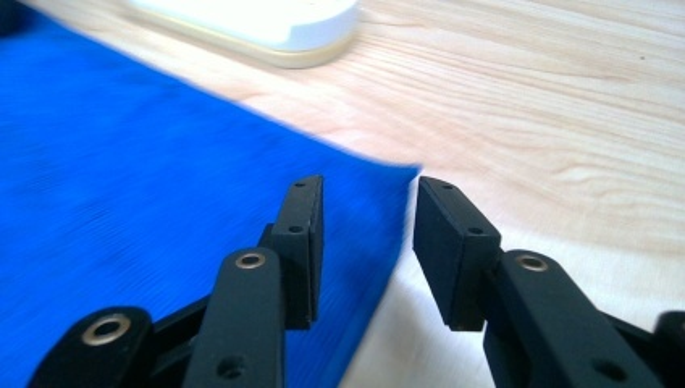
### Say the depth of the blue cloth at (146, 162). In centimeters, please.
It's 16.1 cm away.

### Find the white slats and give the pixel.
The camera can't see the white slats from here.

